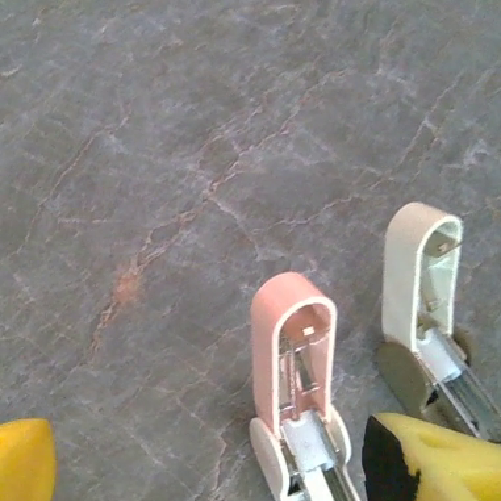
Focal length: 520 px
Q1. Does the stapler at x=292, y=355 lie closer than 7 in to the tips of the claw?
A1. yes

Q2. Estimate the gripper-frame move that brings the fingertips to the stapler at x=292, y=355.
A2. right 1.1 in, down 1.3 in, forward 2.7 in

